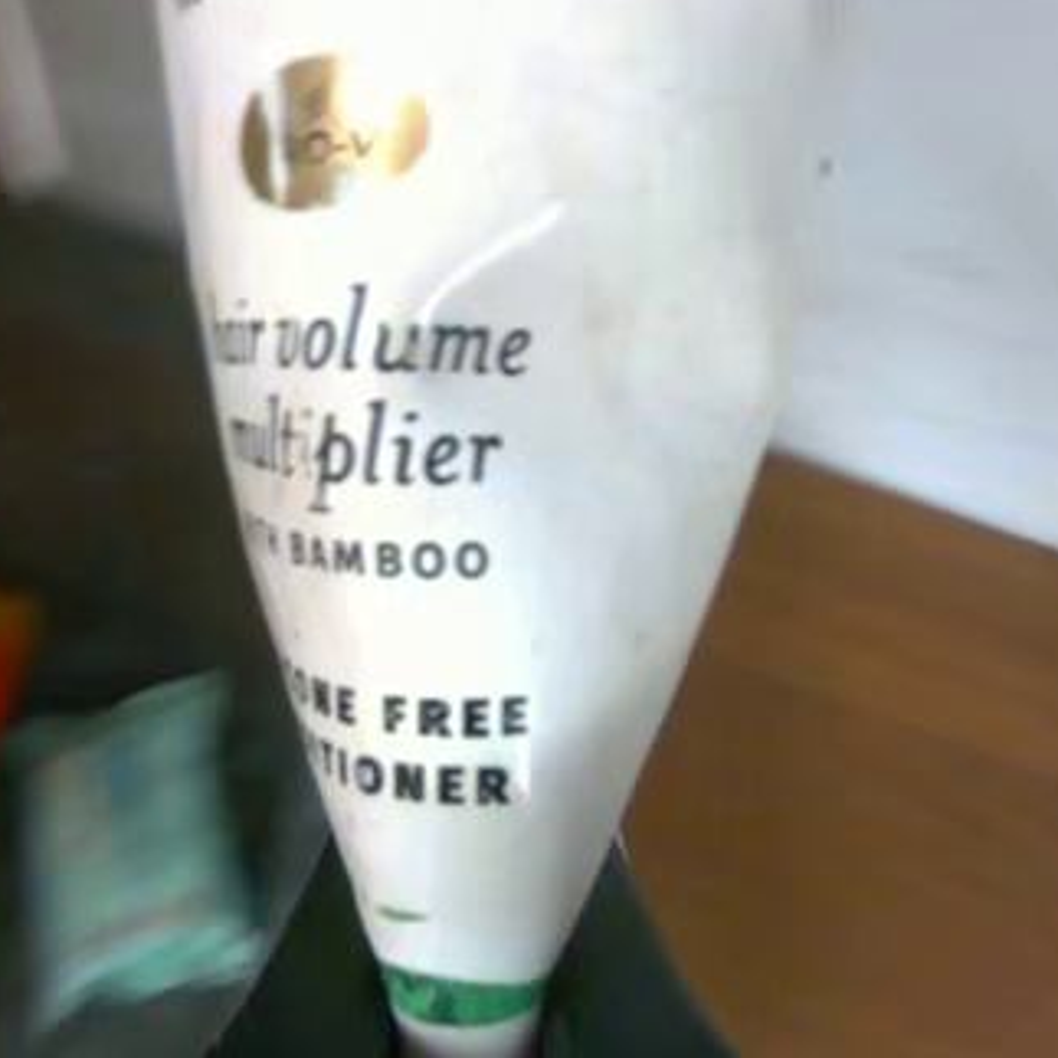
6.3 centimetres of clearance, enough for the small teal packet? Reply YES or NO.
NO
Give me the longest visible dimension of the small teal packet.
around 11.3 centimetres
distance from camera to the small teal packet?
around 40.3 centimetres
